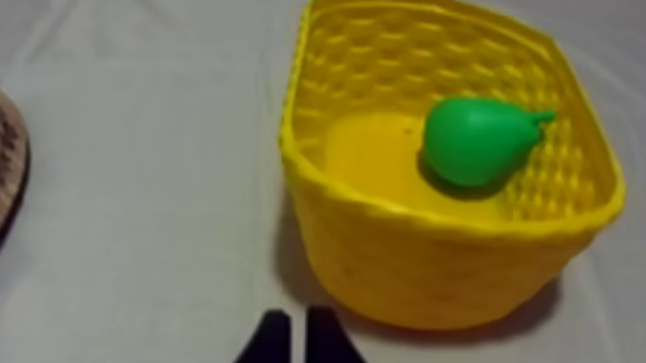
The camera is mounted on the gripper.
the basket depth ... 10in
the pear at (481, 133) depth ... 14in
